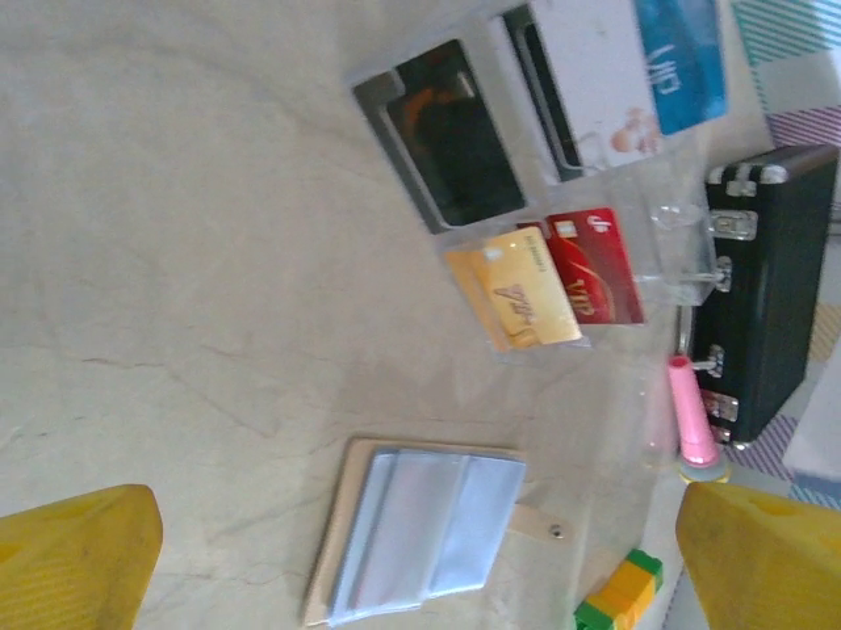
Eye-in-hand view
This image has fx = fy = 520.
**Question:** If the gripper moved sideways into the red card at <598, 263>, which side of the gripper, left or right, would trail behind the contact, as the camera sees it?
**Answer:** left

**Question:** Turned a quarter turn clockwise, would the red card at <598, 263> sit above the dark card at <454, 131> in the picture?
**Answer:** no

